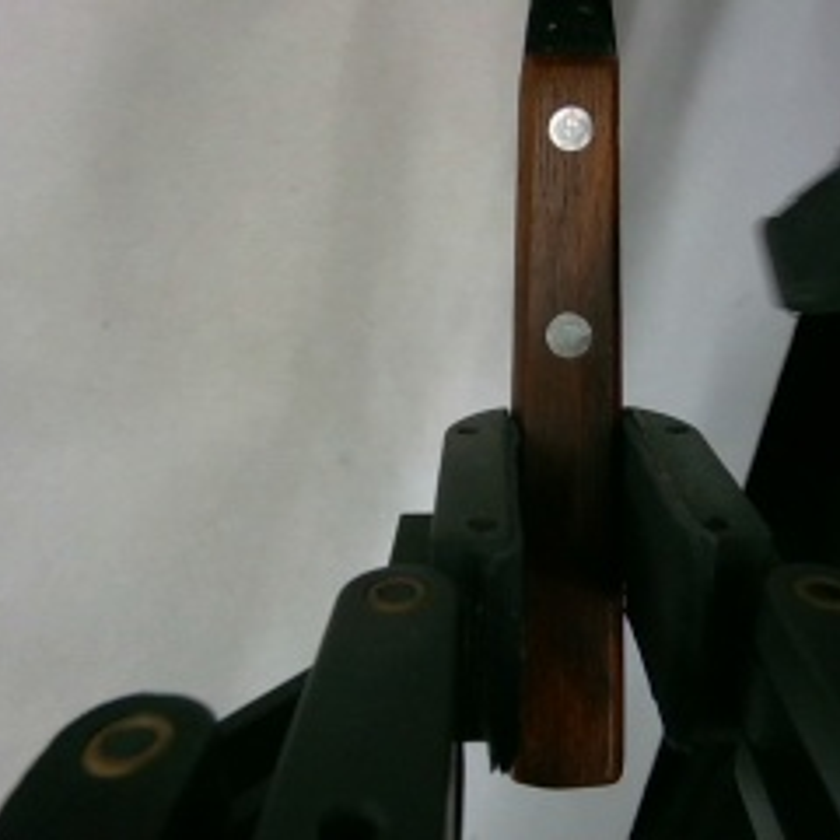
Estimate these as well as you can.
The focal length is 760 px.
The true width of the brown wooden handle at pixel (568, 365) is 1.1 centimeters.
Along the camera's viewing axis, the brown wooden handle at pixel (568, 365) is 8.8 centimeters out.
